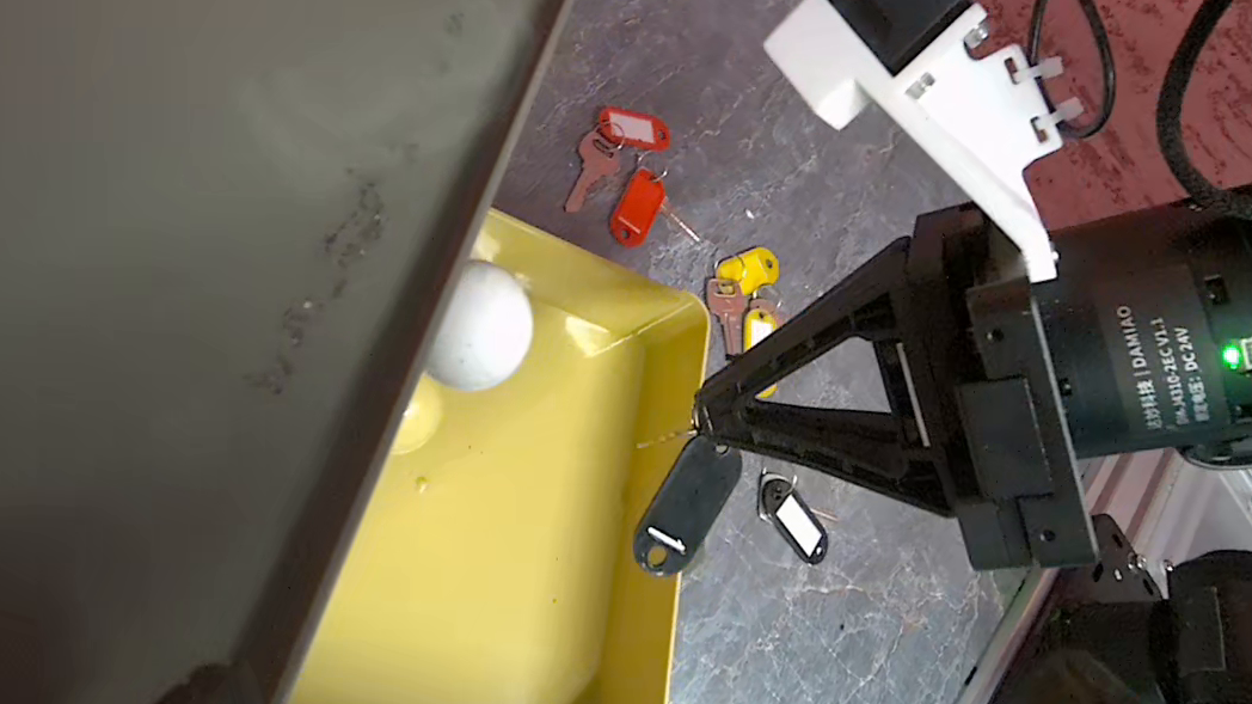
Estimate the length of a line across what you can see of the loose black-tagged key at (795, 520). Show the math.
Real span ≈ 5.3 cm
Opposite edges: (762, 478), (825, 558)
Apparent span = √((825 − 762)² + (558 − 478)²) = 102 px
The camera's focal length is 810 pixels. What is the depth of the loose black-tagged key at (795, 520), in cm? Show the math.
Depth = focal length × real span / apparent span = 810 × 5.3 / 102 = 42.1 cm
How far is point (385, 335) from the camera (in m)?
0.147
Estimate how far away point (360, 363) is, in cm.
14.3
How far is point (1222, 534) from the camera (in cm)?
62.1
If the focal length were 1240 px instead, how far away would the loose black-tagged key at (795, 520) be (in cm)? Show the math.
Depth = focal length × real span / apparent span = 1240 × 5.3 / 102 = 64.4 cm
